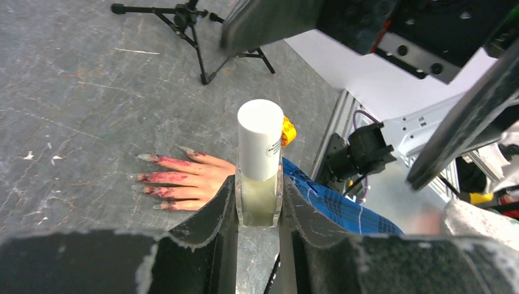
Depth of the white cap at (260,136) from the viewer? 86 millimetres.
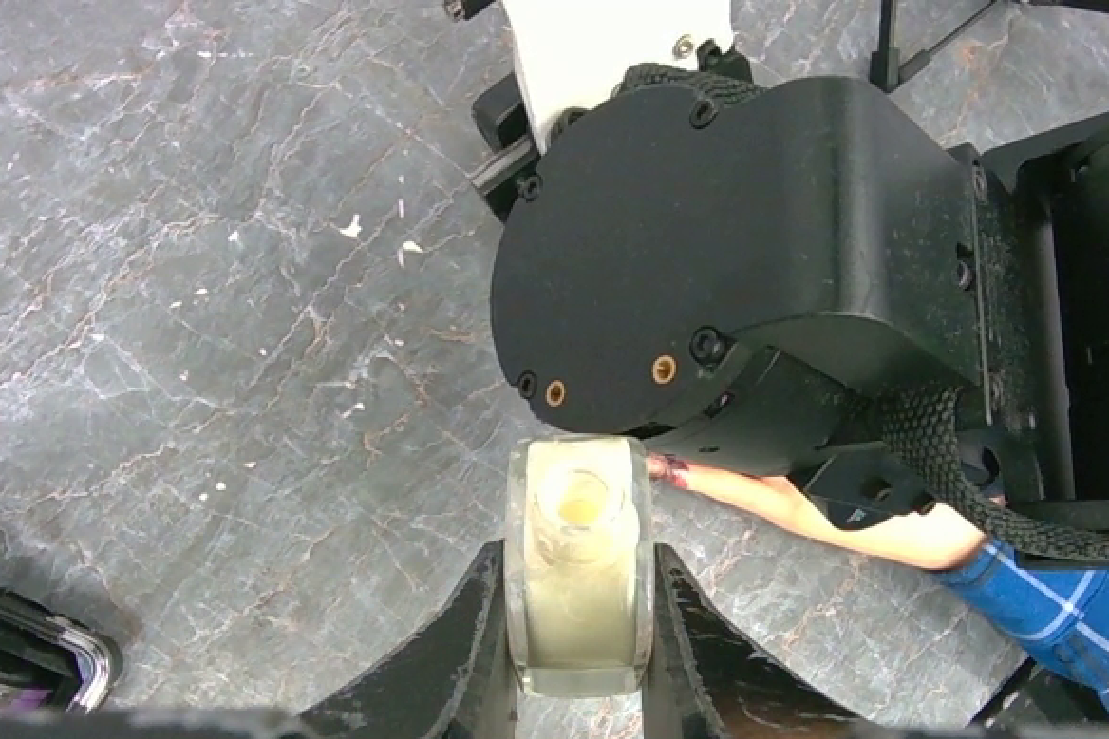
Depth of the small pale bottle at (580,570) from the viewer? 118 millimetres.
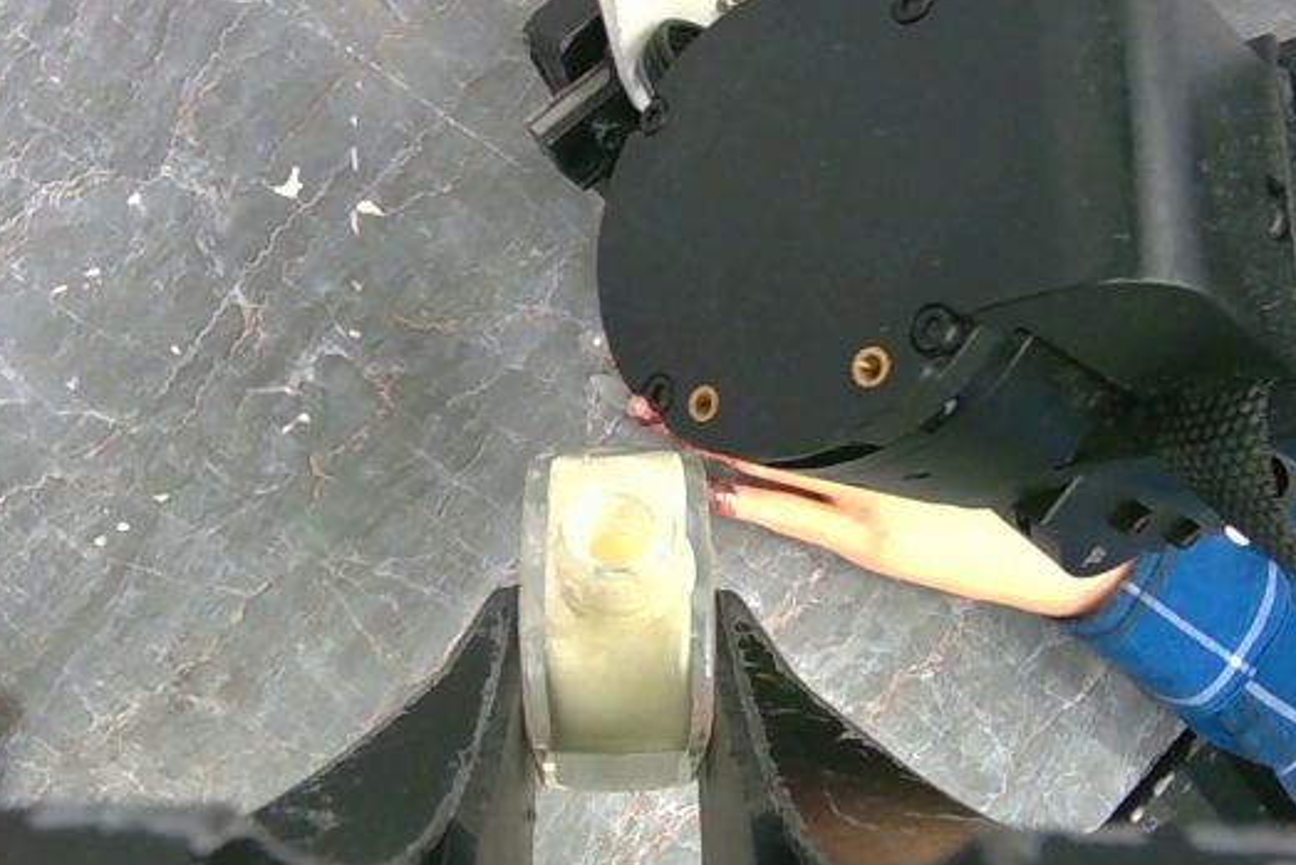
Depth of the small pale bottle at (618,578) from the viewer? 116 millimetres.
